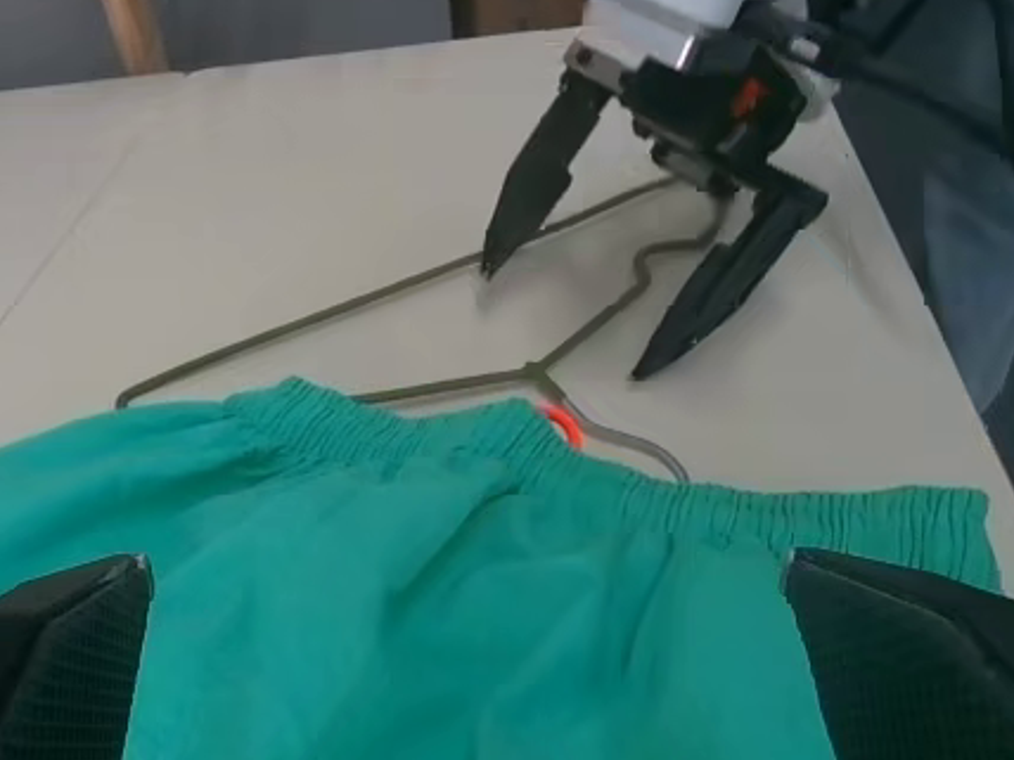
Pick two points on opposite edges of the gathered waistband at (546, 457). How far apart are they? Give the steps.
Real size ≈ 22.9 cm
Opposite edges: (232, 395), (987, 545)
Size in pixels = √((987 − 232)² + (545 − 395)²) = 770 px
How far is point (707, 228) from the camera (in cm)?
41.0
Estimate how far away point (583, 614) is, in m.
0.240
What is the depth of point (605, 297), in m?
0.383
